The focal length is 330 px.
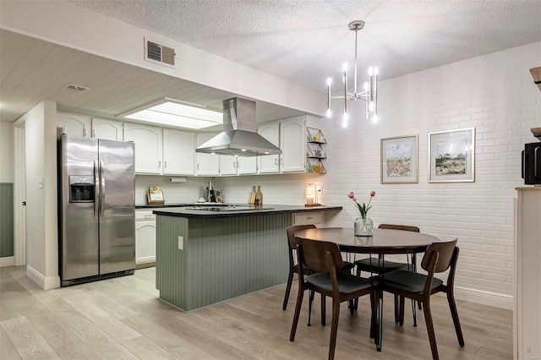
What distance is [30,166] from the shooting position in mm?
4457

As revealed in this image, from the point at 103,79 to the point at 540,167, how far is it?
368cm

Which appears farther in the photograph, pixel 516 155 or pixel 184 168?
pixel 184 168

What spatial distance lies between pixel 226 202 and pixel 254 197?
1048 mm

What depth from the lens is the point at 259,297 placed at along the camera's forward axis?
11.9ft

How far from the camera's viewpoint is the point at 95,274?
423 cm

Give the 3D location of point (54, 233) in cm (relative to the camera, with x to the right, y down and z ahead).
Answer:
(-263, 65, 403)

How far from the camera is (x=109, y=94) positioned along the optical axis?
12.2 feet

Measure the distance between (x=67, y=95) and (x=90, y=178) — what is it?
1.06 m

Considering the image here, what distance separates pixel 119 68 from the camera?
9.68ft

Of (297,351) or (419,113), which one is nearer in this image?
(297,351)

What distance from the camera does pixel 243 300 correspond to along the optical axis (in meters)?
3.52

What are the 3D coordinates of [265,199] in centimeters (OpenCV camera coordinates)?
(-9, 34, 563)

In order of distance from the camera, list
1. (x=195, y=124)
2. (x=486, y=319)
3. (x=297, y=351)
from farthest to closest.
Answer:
(x=195, y=124), (x=486, y=319), (x=297, y=351)

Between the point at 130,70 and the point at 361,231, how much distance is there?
2503mm

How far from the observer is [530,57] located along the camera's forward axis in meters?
3.20

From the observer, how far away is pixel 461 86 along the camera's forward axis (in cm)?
361

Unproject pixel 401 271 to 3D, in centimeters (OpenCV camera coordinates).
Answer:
(109, 76, 273)

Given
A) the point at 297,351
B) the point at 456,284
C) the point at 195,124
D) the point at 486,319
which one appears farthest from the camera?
the point at 195,124

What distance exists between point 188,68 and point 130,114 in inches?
70.9

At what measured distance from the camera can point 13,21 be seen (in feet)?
7.54

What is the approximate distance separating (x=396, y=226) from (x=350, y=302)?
0.90 m
